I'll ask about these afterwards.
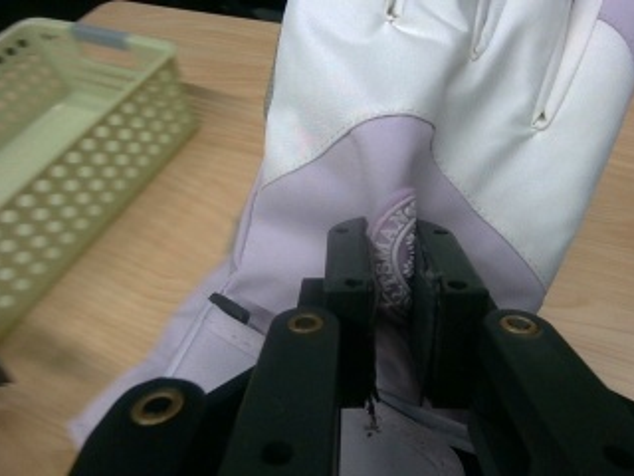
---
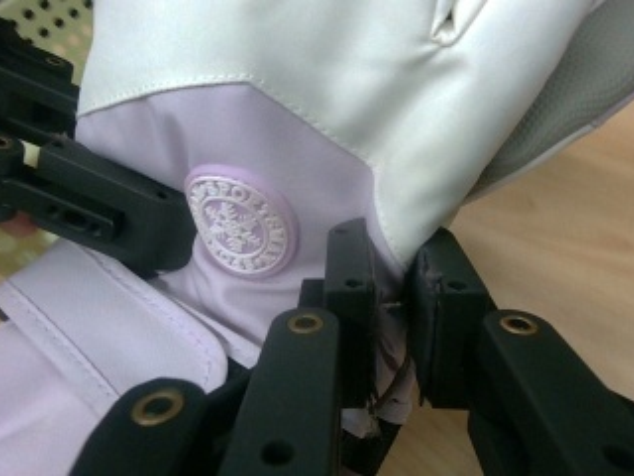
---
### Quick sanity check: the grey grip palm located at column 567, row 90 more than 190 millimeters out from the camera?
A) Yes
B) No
B

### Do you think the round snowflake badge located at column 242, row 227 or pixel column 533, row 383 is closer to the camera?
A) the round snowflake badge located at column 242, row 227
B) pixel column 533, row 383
B

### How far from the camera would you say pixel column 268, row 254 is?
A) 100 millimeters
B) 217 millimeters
A

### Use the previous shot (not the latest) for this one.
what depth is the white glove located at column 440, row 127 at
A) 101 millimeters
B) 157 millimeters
A

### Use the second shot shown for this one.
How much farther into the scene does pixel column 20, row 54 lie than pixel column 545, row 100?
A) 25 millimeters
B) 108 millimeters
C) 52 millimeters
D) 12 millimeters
C

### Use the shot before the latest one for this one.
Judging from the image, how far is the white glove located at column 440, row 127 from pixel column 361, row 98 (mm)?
20 millimeters

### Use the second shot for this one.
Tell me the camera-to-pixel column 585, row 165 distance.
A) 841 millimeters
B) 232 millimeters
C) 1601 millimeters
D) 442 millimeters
B

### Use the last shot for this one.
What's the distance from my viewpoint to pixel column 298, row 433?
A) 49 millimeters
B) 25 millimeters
A

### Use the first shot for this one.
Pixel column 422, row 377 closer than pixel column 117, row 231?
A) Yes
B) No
A

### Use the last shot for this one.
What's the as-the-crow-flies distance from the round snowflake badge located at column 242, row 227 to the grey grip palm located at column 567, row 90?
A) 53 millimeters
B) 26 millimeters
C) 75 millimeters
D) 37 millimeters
C

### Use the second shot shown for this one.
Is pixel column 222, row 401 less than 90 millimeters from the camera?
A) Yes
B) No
A

